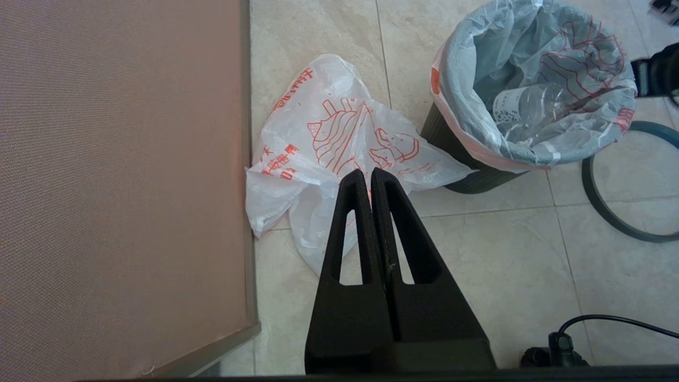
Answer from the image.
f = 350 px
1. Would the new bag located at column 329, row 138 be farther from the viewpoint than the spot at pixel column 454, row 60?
yes
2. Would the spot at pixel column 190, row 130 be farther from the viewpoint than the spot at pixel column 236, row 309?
no
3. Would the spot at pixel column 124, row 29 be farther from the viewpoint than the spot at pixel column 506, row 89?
no
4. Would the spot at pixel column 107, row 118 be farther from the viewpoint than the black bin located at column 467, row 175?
no
